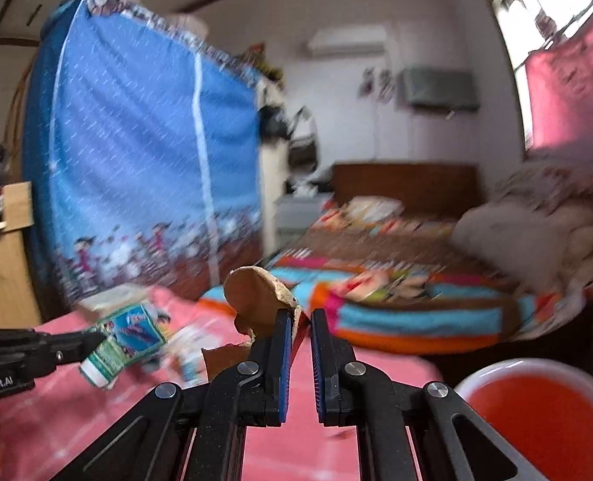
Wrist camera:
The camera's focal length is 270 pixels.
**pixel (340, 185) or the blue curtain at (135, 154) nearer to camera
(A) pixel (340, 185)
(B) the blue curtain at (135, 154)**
B

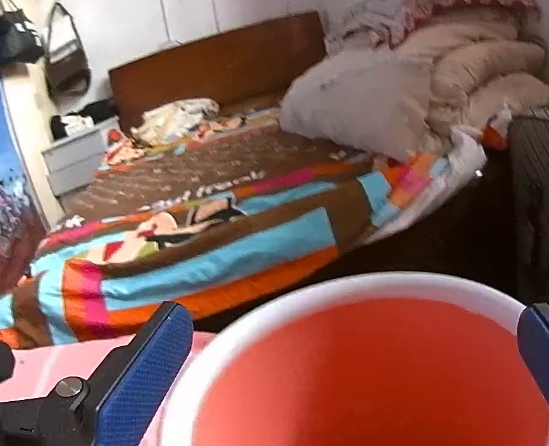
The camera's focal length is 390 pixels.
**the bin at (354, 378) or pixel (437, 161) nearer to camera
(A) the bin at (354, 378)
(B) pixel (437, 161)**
A

